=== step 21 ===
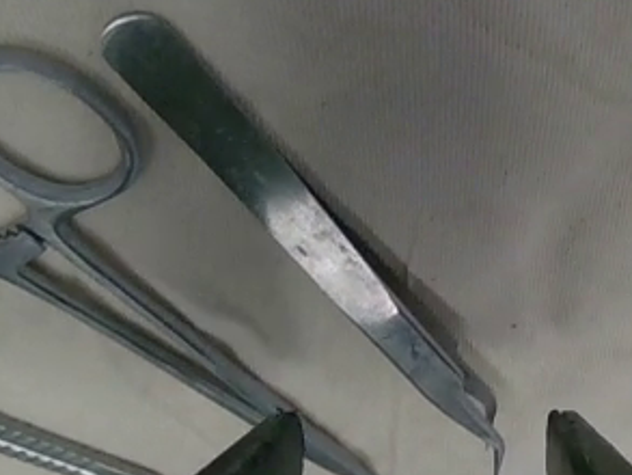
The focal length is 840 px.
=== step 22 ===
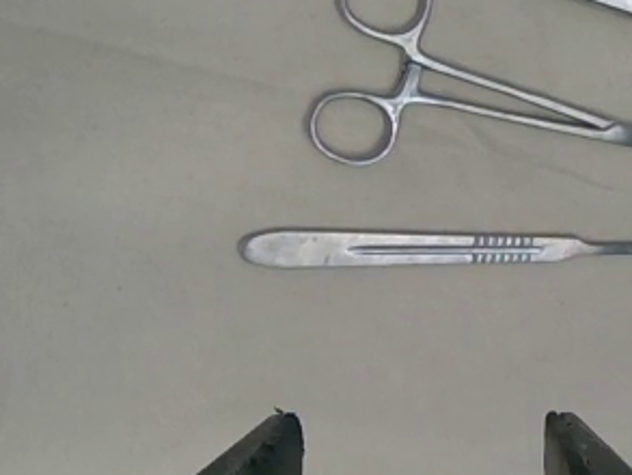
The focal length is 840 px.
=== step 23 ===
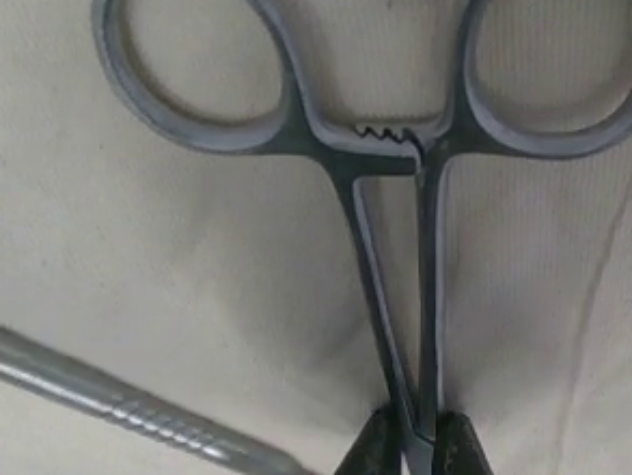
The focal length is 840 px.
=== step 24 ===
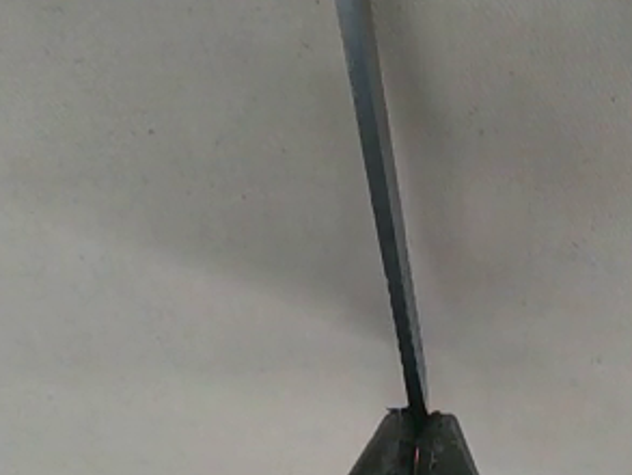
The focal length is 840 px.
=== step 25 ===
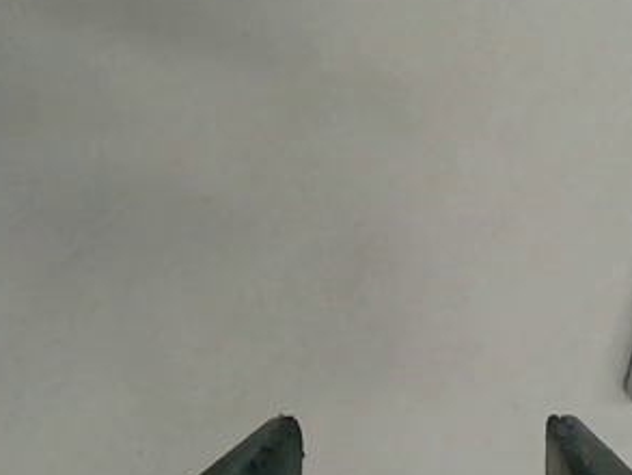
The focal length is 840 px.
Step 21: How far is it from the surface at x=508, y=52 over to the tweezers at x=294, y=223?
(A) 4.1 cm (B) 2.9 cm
(A) 4.1 cm
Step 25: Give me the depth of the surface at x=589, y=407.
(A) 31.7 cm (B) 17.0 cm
(A) 31.7 cm
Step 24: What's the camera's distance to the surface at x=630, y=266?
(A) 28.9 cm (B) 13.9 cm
(B) 13.9 cm
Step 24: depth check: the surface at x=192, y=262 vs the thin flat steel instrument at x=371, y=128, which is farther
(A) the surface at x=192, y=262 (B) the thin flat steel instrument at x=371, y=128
(A) the surface at x=192, y=262
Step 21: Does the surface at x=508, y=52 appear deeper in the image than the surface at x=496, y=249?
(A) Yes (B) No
(B) No
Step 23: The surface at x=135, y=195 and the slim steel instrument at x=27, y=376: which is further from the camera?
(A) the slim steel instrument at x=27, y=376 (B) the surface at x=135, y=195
(A) the slim steel instrument at x=27, y=376
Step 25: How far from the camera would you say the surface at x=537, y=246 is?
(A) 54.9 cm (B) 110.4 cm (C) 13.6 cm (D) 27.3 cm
(D) 27.3 cm
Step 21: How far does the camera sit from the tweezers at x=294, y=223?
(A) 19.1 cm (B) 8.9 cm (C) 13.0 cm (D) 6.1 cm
(C) 13.0 cm
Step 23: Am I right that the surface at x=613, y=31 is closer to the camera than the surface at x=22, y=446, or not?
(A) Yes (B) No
(A) Yes
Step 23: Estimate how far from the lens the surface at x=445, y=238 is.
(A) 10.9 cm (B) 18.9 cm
(A) 10.9 cm
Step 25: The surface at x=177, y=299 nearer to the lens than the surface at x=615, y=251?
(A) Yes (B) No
(A) Yes
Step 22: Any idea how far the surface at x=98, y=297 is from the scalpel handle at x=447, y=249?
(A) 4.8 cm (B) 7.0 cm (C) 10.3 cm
(C) 10.3 cm
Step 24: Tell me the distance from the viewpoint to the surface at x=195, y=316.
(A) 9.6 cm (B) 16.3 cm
(B) 16.3 cm
